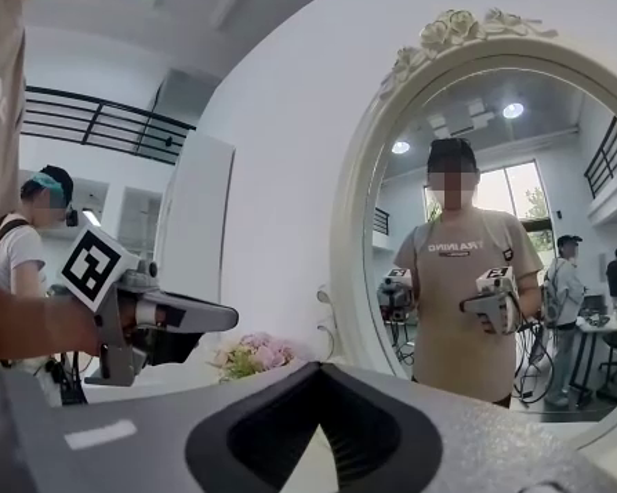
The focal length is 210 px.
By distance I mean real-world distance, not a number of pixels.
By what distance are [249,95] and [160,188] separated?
99.39 inches

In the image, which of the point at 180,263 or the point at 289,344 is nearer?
the point at 289,344

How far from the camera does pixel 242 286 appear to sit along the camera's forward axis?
70.1 cm

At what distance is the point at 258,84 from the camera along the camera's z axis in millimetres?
990

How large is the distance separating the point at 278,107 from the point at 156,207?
11.177 feet

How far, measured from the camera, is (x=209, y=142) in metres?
0.959

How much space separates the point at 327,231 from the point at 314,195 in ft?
0.329

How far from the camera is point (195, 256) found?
0.851 meters

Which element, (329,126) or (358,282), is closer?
(358,282)

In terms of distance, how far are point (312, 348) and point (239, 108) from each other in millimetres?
1407

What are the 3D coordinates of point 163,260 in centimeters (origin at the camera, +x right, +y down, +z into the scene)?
(-58.8, 4.7, 75.9)

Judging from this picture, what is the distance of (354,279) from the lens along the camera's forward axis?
31.3 cm

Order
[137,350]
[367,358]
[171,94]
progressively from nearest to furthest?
[137,350] → [367,358] → [171,94]

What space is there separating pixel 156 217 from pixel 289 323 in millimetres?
3829

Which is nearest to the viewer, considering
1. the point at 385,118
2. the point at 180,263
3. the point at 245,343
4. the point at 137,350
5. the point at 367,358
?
the point at 137,350

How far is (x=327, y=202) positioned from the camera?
1.354ft

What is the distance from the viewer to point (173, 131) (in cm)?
296.4

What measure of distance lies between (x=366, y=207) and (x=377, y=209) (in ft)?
0.067

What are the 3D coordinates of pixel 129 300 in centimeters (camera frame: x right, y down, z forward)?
(-17.4, 4.8, 16.4)

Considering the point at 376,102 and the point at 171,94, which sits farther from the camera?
the point at 171,94

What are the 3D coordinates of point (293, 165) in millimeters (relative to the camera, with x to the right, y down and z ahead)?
(-42, -220, 549)

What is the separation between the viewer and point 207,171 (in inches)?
37.08

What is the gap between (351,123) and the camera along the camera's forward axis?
1.279 ft
